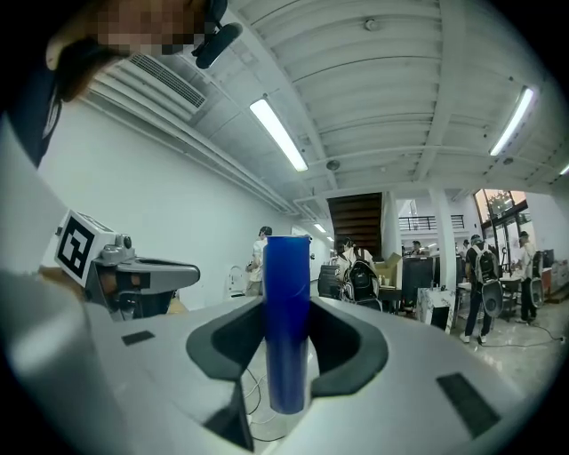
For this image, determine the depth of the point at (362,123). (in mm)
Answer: 1334 mm
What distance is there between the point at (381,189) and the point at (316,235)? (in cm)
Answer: 313.1 cm
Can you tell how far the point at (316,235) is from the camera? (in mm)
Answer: 5186 mm
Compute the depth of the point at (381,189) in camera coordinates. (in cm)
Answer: 230.8 cm
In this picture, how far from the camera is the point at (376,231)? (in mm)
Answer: 3348 mm
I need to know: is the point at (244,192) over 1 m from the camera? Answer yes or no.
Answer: yes
